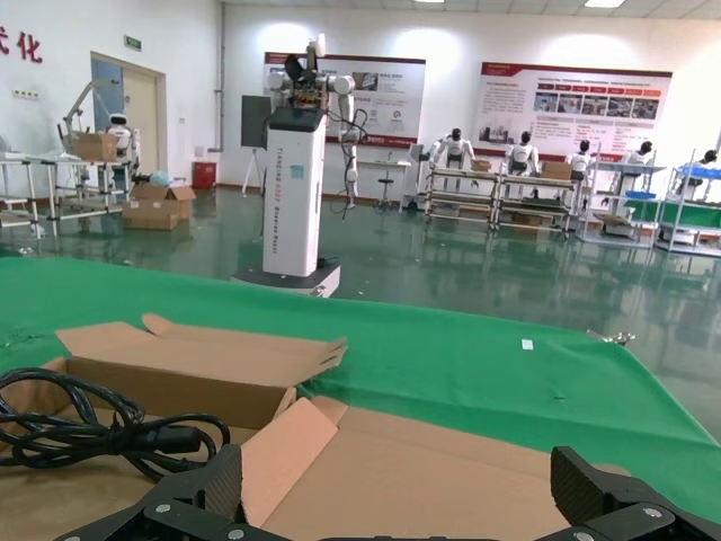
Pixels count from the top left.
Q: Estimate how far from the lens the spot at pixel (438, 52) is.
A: Somewhere near 639.2 cm.
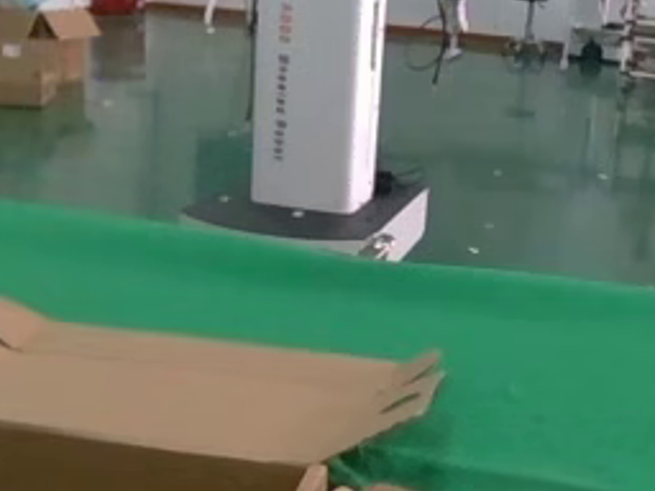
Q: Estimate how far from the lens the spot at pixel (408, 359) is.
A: Somewhere near 67.1 cm.
